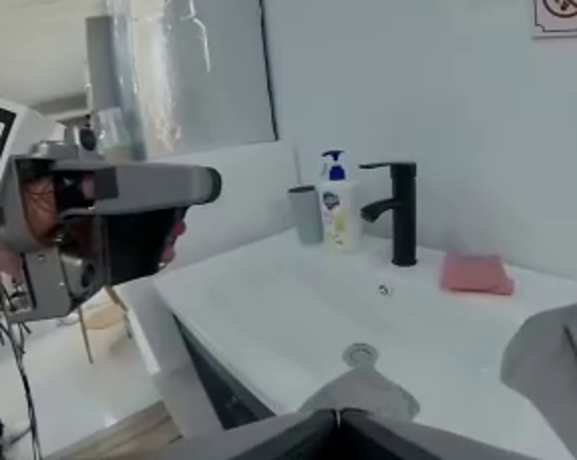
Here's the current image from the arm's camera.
**Which one is farther, camera-wise: the spot at (133, 153) or the grey towel at (565, 364)?**
spot at (133, 153)

**If I'm looking through this camera, how far away is the spot at (364, 9)? Give it in cm. Just the number.**
55.1

**Is the distance from the camera to the spot at (513, 244) greater than the distance to the spot at (360, 113)?**
No.

**Work out how much farther the spot at (145, 360) lies from the camera than the spot at (499, 346) does. Give it in cm. Just the number.**
42.0

**What distance separates the spot at (561, 39) from the camera? Give it in cm. Just the number.**
28.8

